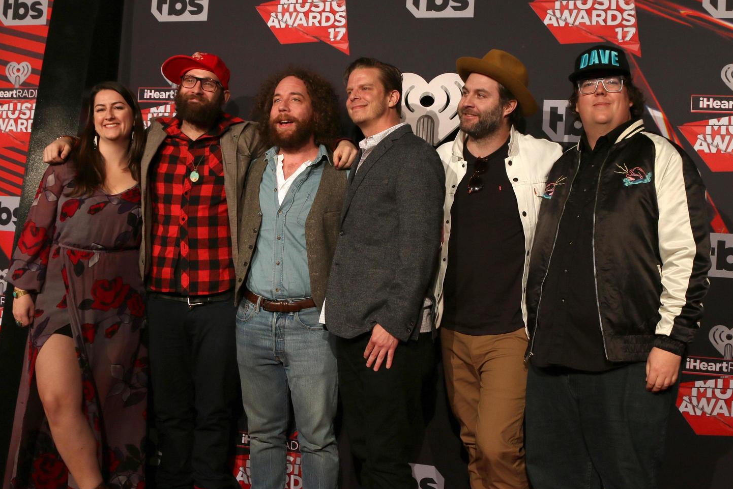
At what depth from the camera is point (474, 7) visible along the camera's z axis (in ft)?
10.7

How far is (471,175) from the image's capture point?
8.81 feet

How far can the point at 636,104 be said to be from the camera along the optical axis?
2.47 meters

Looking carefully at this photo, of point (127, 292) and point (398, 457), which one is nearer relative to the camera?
point (398, 457)

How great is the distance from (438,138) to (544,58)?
2.34 ft

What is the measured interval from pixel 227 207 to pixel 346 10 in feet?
4.59

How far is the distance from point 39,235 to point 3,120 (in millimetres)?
1521

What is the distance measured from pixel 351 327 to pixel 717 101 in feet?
7.47

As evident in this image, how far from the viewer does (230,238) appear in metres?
2.91

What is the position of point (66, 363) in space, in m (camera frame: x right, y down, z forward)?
(-1.40, 0.55, 2.75)

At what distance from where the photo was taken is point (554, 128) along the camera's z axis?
3195 mm

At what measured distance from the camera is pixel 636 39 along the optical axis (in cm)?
312

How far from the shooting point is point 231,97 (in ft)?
11.7

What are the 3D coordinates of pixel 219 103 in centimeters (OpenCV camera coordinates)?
(-76, -73, 305)

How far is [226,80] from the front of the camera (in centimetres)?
316

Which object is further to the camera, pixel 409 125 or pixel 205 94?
pixel 205 94

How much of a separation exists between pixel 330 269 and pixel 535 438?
113cm

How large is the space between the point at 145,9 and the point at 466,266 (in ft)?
8.57

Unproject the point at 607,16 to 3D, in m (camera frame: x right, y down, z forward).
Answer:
(1.29, -1.22, 3.15)

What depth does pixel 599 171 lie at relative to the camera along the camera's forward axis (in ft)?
7.74

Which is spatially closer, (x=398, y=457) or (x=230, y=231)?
(x=398, y=457)
